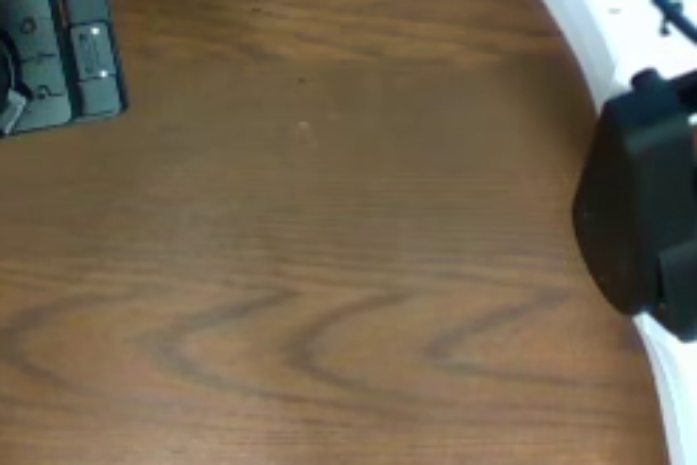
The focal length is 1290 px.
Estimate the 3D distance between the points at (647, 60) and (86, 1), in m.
0.260
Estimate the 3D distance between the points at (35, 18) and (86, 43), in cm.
3.0
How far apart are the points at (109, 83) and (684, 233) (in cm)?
27.1
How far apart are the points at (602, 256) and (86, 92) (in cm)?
25.7
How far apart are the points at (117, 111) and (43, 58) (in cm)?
4.4
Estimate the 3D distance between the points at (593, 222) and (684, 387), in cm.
9.3
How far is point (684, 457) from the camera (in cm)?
65.8
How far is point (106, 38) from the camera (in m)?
0.616
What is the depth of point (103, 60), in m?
0.618
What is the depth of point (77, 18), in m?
0.624
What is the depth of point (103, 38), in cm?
61.6
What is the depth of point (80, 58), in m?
0.620
